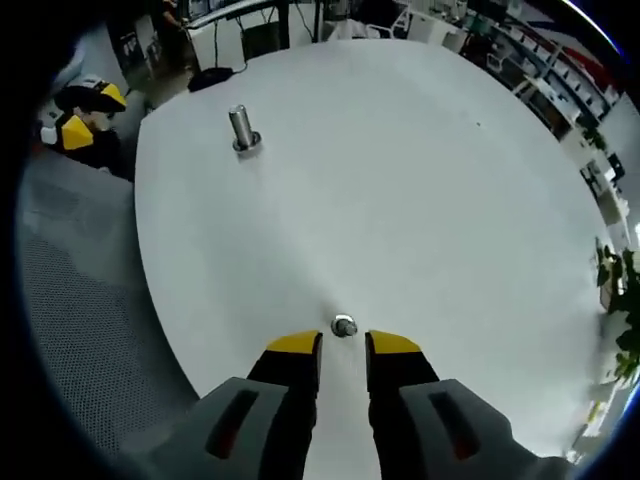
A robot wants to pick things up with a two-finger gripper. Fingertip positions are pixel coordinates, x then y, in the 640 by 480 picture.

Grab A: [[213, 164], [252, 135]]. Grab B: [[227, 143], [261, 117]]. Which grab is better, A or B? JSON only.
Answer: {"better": "B", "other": "slips"}

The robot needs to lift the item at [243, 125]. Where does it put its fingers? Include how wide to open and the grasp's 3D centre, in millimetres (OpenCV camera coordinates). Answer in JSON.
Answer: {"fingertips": [[218, 132], [269, 126]], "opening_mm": 66, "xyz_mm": [-105, -128, 205]}

